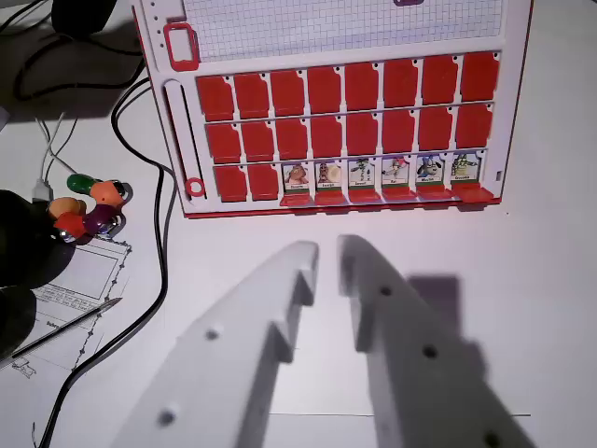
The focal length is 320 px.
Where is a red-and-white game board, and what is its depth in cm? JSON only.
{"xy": [350, 112], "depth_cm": 28.2}
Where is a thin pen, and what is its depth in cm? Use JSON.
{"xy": [65, 327], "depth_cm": 30.6}
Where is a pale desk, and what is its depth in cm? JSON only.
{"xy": [551, 280], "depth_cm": 28.5}
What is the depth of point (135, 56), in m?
0.43
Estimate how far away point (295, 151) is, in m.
0.30
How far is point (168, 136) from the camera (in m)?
0.30
